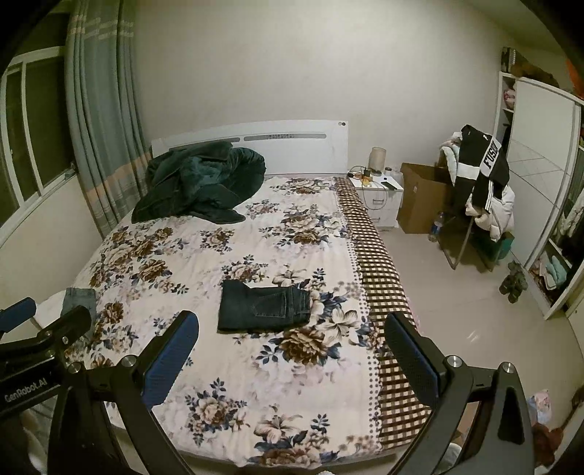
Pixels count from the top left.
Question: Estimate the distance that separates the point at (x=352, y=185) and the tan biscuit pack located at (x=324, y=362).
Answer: not found

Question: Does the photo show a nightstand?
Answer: yes

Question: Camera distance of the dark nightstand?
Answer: no dark nightstand in view

